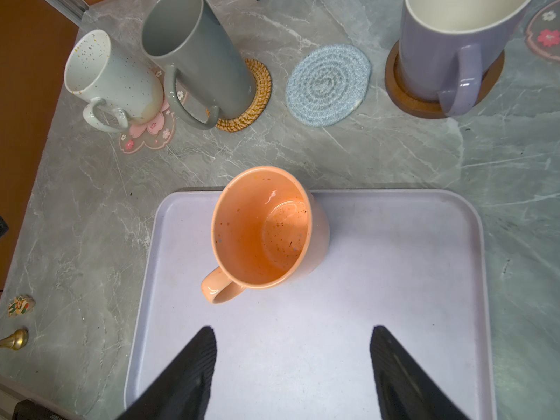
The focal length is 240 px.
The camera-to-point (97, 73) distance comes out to 37cm.
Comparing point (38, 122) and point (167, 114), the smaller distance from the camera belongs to point (167, 114).
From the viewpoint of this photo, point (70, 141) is 49cm away.
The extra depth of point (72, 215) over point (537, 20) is 22cm.
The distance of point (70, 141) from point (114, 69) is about 26cm.
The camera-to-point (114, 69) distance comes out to 32cm.
